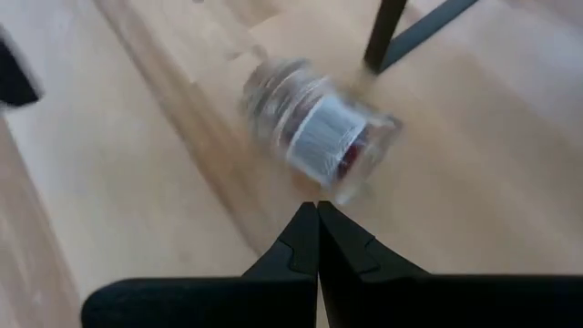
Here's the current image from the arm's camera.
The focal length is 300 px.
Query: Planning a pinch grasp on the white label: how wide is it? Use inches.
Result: Approximately 0.7 inches
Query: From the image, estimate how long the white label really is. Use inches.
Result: Approximately 1.2 inches
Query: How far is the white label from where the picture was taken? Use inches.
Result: Approximately 4.1 inches
